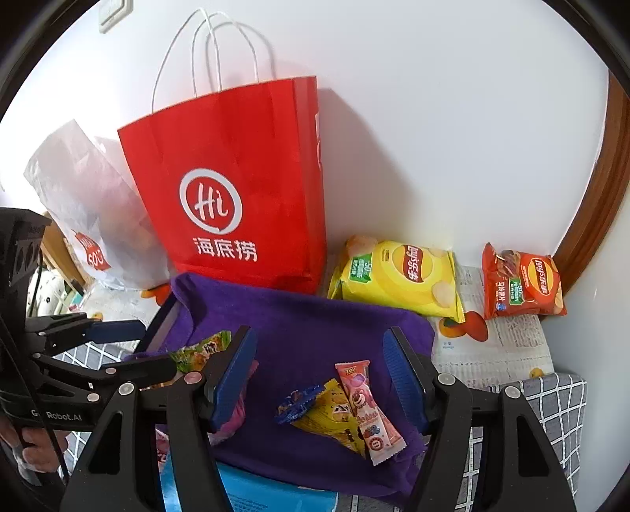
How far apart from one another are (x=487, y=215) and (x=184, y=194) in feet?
1.355

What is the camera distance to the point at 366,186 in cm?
31.3

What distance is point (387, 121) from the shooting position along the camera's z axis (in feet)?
0.798

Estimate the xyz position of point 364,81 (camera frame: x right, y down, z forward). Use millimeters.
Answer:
(49, -211, 212)

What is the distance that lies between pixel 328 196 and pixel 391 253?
11.8 centimetres

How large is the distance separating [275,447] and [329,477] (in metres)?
0.063

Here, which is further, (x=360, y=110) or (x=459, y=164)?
(x=459, y=164)

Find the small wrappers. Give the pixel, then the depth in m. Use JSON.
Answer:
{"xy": [347, 410], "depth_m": 0.176}

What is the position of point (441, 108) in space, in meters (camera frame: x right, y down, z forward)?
(0.142, -0.189, 0.215)

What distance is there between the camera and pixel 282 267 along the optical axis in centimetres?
28.2

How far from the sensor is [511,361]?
0.785 feet

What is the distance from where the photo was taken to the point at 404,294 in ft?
0.959

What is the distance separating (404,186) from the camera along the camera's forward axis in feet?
0.991

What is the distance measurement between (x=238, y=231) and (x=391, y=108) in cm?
22.8

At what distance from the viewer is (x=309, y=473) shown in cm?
17.0

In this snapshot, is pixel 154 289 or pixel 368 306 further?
pixel 154 289

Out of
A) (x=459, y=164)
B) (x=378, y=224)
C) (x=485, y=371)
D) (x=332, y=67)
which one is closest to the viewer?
(x=332, y=67)

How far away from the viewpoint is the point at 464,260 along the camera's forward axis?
14.43 inches
